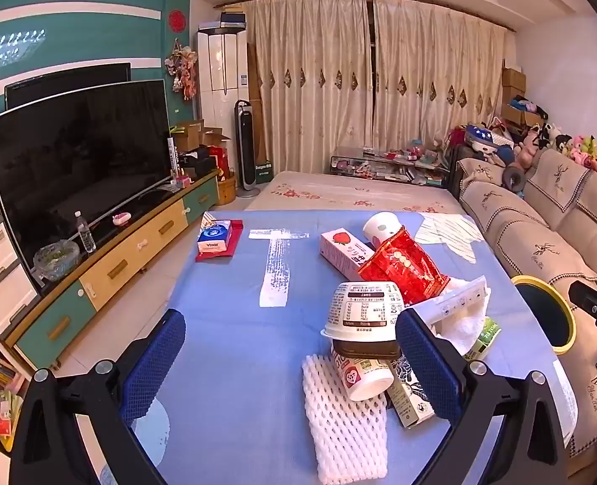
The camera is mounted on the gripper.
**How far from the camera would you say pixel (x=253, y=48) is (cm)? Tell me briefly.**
Around 219.2 centimeters.

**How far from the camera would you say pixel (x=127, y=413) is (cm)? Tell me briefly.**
Around 4.9 centimeters.

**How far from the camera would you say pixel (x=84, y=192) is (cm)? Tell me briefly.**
Around 109.5 centimeters.

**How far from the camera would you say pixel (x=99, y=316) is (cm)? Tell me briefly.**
Around 106.9 centimeters.

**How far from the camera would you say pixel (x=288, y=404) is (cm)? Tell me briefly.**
Around 21.8 centimeters.

